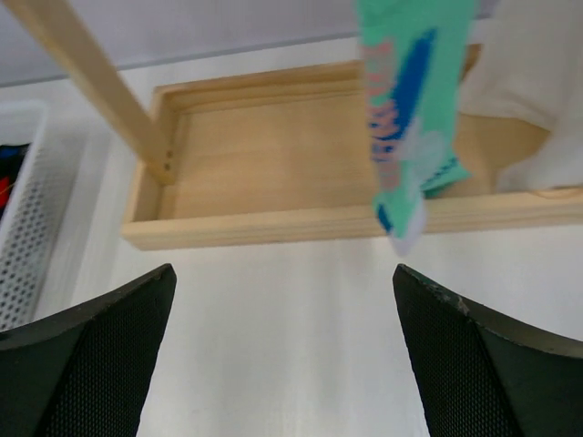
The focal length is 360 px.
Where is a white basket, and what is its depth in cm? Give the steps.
Location: (33, 213)
Edges: (34, 101), (34, 309)
Apparent span = 309 - 101 = 208 px
Actual span ≈ 26.5 cm
Depth = focal length × actual span / apparent span = 360 × 26.5 / 208 = 45.9 cm
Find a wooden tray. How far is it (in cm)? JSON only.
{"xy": [270, 145], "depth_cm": 48.8}
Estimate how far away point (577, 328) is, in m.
0.334
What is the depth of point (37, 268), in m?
0.446
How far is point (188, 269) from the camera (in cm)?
43.0
